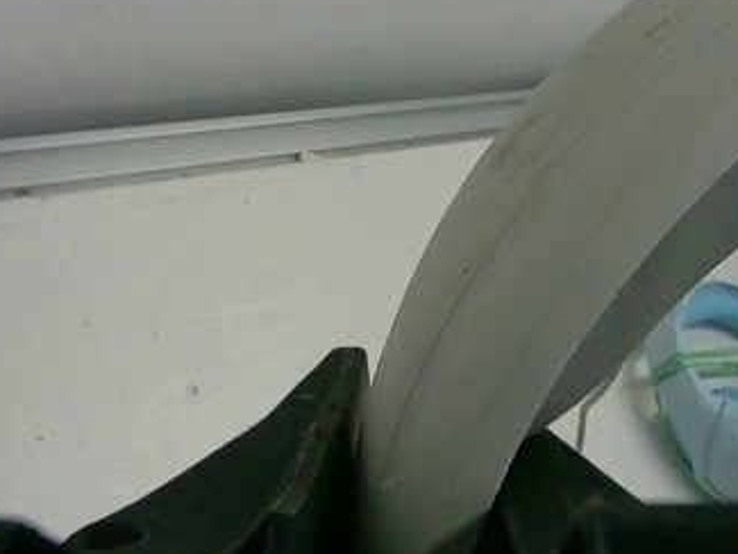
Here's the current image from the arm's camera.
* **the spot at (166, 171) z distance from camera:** 66.7 centimetres.
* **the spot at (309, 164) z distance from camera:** 71.1 centimetres.
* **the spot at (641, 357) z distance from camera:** 75.3 centimetres.
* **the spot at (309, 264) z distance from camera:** 67.0 centimetres.
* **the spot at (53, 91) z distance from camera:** 63.6 centimetres.
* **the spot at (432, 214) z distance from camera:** 73.5 centimetres.
